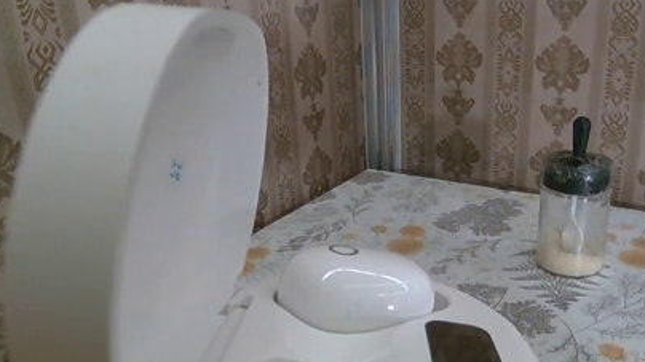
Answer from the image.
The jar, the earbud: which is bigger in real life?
the jar

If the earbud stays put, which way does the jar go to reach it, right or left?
left

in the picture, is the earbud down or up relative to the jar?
down

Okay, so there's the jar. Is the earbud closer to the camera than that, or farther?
closer

